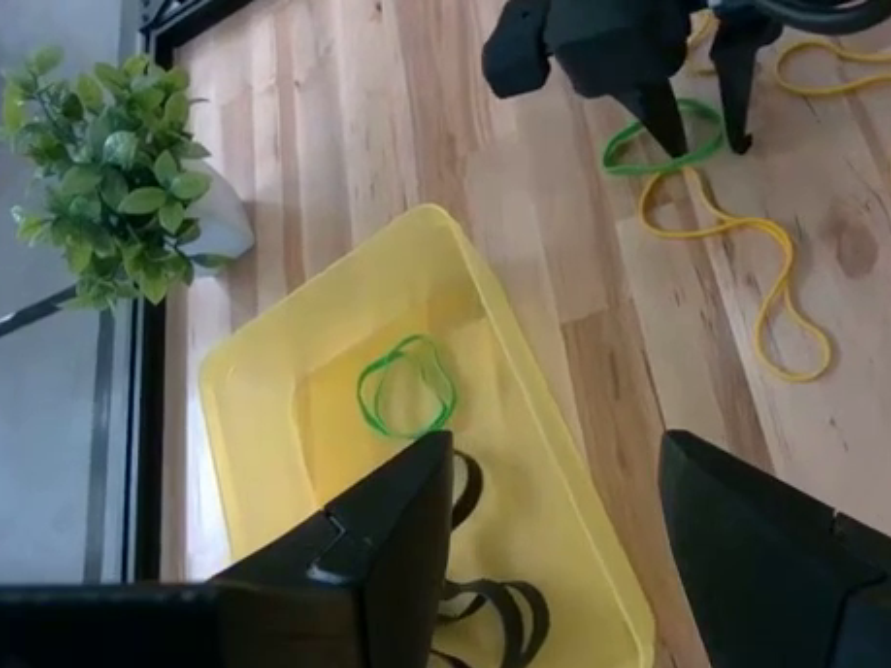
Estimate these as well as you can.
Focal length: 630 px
- the shallow translucent yellow plastic bin at (414, 284) left/right of gripper: Left.
- remaining stroke from fingertips to the shallow translucent yellow plastic bin at (414, 284): 281 millimetres.
